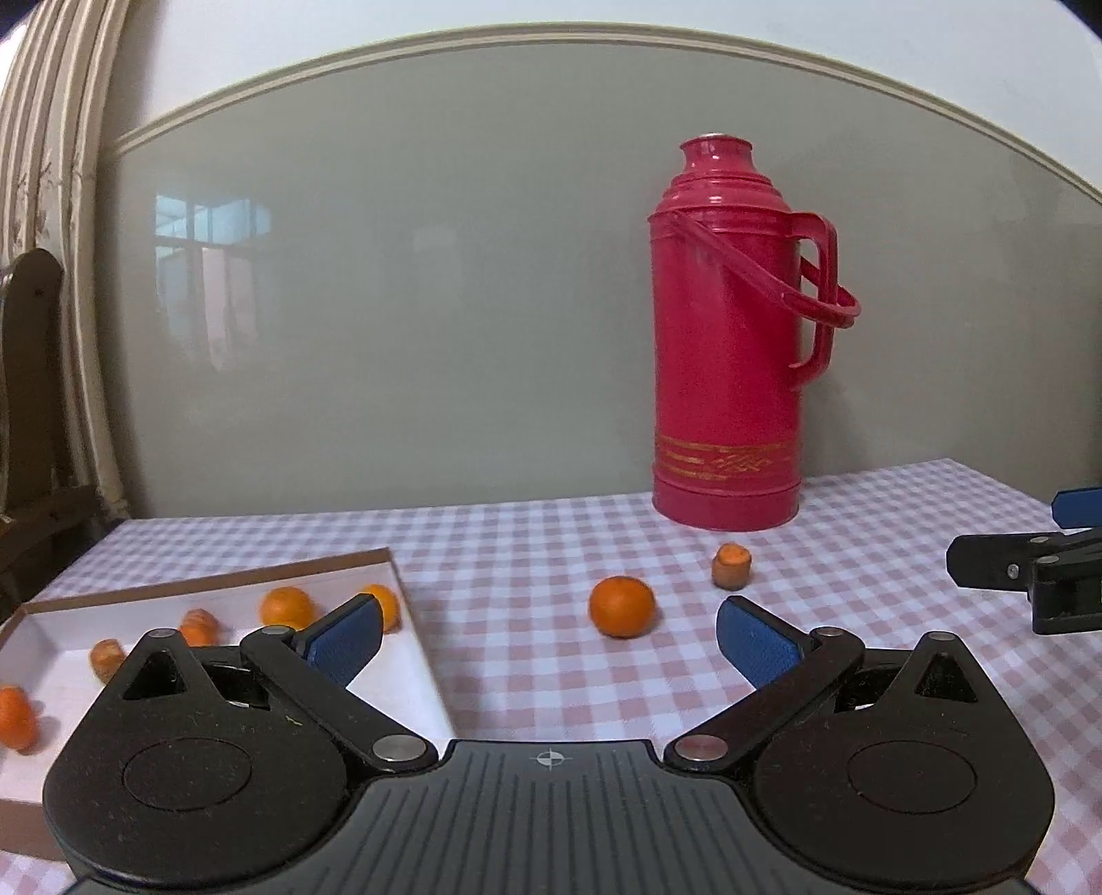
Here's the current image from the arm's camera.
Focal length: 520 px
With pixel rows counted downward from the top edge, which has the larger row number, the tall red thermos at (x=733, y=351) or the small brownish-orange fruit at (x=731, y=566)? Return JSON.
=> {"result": "the small brownish-orange fruit"}
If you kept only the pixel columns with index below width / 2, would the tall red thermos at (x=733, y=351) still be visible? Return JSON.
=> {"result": "no"}
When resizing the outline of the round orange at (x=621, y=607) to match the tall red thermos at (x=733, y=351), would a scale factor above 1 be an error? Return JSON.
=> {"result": "no"}
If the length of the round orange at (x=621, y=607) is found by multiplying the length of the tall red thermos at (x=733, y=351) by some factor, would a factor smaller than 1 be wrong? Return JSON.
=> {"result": "no"}
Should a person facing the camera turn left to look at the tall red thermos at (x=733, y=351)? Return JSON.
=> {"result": "yes"}
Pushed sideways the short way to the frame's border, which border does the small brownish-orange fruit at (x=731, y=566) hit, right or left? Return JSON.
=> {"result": "right"}
